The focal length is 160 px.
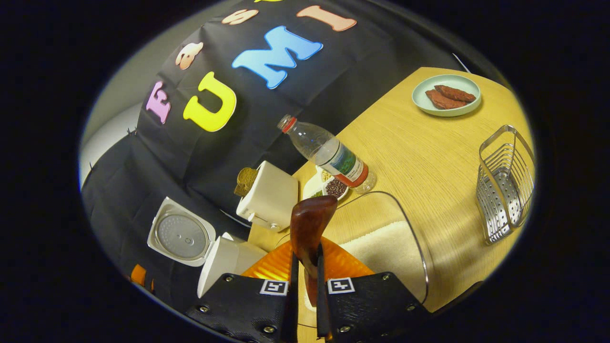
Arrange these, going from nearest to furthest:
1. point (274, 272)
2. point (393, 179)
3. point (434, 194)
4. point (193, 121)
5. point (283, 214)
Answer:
point (274, 272) → point (434, 194) → point (393, 179) → point (283, 214) → point (193, 121)

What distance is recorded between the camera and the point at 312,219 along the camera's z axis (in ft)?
0.287

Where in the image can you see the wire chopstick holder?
[505, 186]

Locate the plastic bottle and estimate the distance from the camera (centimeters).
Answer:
[329,155], 24.8 centimeters

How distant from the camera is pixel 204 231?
1.372 ft

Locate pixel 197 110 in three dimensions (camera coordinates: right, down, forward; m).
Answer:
(-0.614, -0.407, 0.622)

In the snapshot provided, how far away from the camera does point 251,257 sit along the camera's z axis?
25.4cm

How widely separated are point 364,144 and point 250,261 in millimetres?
438

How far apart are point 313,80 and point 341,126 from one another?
287 millimetres

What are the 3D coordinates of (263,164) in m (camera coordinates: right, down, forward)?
(-0.144, -0.038, 0.507)

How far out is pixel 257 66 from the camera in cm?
52.2

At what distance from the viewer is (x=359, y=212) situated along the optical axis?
0.281 m

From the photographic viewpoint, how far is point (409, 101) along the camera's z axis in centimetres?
32.9

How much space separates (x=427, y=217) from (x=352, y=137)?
1.285 feet

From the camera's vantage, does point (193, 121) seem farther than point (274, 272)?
Yes

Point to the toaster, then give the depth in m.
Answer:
(269, 197), 0.404 m

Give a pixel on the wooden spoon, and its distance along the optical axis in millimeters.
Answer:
(309, 224), 88 millimeters

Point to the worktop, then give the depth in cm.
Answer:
(429,152), 21.6 cm

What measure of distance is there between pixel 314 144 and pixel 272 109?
53.6 cm

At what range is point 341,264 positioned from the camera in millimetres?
89

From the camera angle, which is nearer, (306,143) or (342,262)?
(342,262)

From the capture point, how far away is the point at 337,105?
628mm
